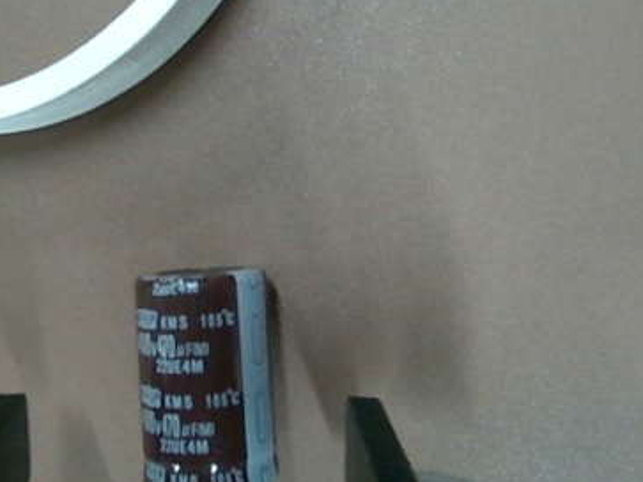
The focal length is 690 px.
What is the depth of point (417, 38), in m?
0.159
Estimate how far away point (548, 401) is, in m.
0.152
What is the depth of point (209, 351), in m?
0.138
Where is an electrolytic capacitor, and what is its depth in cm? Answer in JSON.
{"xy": [202, 378], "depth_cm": 13.7}
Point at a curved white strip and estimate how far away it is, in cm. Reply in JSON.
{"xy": [101, 55], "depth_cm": 14.7}
